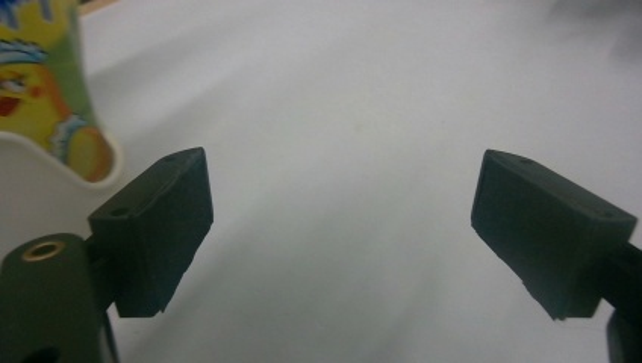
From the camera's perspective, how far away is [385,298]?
14.0 centimetres

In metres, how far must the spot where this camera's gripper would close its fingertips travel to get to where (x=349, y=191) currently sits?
0.069

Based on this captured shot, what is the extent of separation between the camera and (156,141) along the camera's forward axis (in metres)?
0.211

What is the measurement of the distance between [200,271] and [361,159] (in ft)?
0.336

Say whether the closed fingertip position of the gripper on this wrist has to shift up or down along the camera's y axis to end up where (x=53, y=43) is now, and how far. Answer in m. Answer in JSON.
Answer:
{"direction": "up", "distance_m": 0.052}

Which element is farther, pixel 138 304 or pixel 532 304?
pixel 532 304

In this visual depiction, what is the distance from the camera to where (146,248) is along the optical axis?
7.0 centimetres

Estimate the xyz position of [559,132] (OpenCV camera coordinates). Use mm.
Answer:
(139, -29, 190)

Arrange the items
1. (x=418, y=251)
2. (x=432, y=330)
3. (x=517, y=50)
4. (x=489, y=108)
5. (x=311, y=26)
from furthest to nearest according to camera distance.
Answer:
(x=311, y=26)
(x=517, y=50)
(x=489, y=108)
(x=418, y=251)
(x=432, y=330)

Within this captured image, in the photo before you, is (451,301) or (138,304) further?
(451,301)

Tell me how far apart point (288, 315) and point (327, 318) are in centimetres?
1.7

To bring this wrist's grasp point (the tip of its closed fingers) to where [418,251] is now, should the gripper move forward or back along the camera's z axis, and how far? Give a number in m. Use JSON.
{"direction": "forward", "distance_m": 0.044}

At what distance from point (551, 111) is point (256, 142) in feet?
0.601

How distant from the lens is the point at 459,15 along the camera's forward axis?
0.279 metres

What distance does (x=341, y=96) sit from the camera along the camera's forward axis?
0.224 m

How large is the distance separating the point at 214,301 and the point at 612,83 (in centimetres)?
27.2

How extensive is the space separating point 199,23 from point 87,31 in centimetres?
11.5

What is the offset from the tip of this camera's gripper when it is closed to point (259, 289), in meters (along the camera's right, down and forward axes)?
(-0.032, 0.053, 0.038)

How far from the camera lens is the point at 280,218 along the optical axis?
0.168 m

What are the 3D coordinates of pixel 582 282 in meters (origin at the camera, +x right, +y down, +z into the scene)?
(0.054, 0.021, 0.068)

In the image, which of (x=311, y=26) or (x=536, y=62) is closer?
(x=536, y=62)

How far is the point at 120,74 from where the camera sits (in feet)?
0.866

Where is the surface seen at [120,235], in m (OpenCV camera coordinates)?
(-0.041, 0.011, 0.067)

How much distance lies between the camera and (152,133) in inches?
8.51

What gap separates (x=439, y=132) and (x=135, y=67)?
245mm

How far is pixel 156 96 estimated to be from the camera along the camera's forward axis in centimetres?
24.2

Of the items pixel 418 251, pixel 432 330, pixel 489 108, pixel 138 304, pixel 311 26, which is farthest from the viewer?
pixel 311 26
